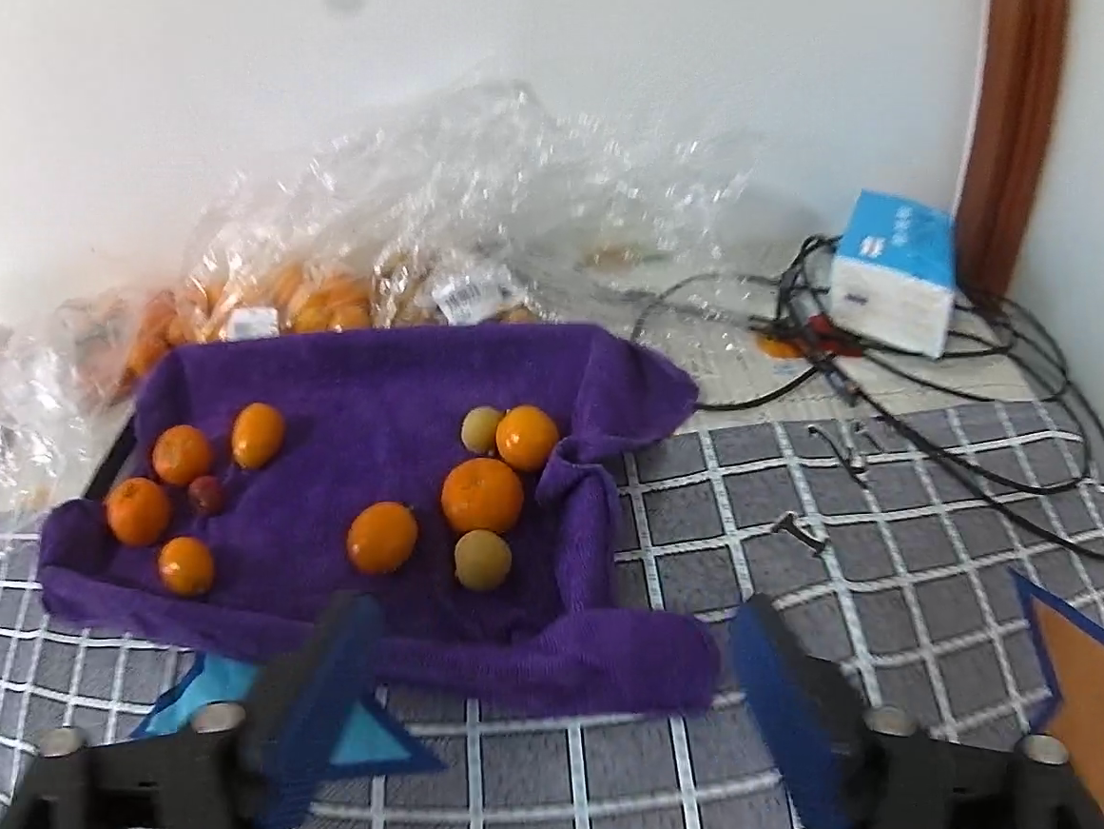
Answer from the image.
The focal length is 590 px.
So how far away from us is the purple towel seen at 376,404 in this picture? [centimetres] approx. 36.1 centimetres
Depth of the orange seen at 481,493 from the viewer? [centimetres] approx. 27.4 centimetres
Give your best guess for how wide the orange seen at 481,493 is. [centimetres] approx. 4.0 centimetres
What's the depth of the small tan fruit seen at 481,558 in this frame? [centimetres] approx. 25.7 centimetres
